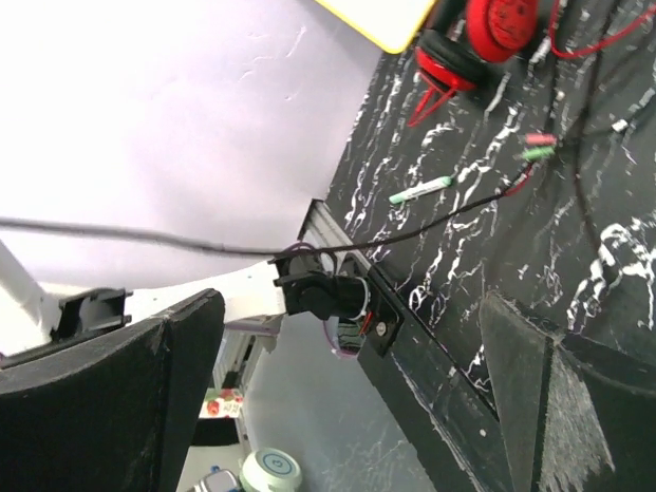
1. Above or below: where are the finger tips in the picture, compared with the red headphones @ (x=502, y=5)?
below
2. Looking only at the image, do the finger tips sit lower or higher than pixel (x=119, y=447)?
higher
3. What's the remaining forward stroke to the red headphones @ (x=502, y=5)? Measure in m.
about 0.406 m
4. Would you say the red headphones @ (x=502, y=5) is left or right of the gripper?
right
